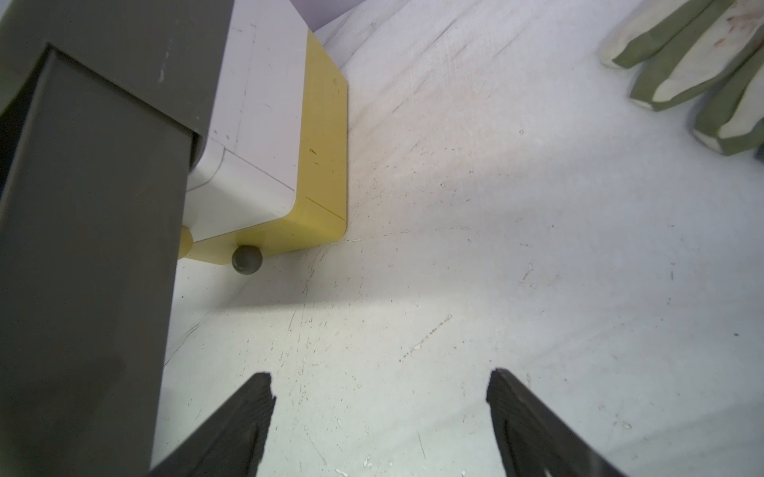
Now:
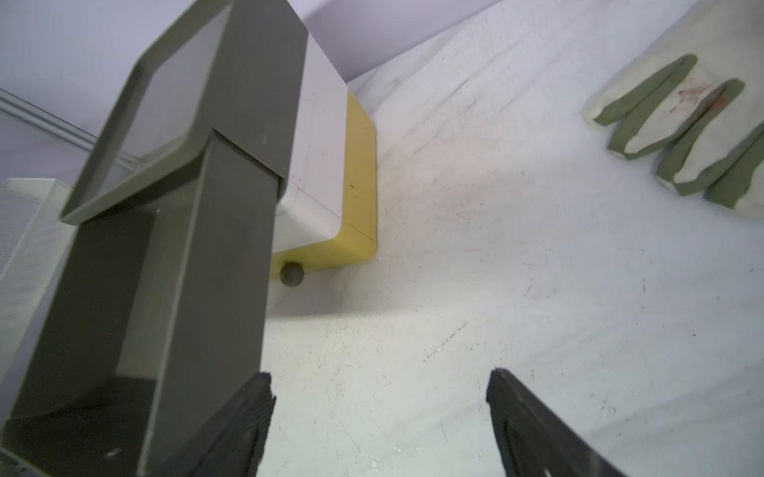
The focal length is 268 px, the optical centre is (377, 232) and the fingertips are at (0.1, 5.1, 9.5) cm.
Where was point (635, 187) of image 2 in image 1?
[664, 146]
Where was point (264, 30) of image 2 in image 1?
out of view
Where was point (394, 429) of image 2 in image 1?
[364, 441]
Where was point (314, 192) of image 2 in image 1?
[252, 156]
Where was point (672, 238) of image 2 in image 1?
[710, 210]
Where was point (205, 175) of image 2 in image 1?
[38, 109]
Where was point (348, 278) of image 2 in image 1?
[315, 262]
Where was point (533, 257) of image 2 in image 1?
[532, 237]
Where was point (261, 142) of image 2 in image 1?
[157, 79]
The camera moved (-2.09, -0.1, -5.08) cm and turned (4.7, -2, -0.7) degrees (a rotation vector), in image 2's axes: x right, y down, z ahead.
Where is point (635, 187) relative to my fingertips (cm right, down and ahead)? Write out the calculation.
Same point in image 1: (664, 146)
Lens distortion: small
Without the rotation = (664, 146) rotated by (-4.7, 2, 0.7) degrees = (679, 170)
Disparity in x = 679 - 635 = 44 px
Pixels from centre = 679 - 377 = 302 px
Depth = (focal length * move right - pixels from centre * move ahead) / disparity = (268 * (-2.09) - 302 * (-5.08)) / 44 = (-560.12 - (-1534.16)) / 44 = 974.04 / 44 = 22.1 cm
Right of the camera: about 21.4 cm
Down from the camera: about -3.4 cm
Offset = (right, down, depth) - fingertips = (21.4, -3.4, 22.1) - (0.1, 5.1, 9.5) = (21.3, -8.5, 12.6) cm
Would the fingertips close on that exact spot? no
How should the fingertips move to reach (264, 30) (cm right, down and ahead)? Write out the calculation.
Same point in image 1: out of view, so can't triangulate
Depth by eye: about 22.0 cm
Right of the camera: about -9.3 cm
Down from the camera: about -15.5 cm
Offset = (right, down, depth) - fingertips = (-9.3, -15.5, 22.0) - (0.1, 5.1, 9.5) = (-9.4, -20.6, 12.5) cm
Would the fingertips close on that exact spot? no
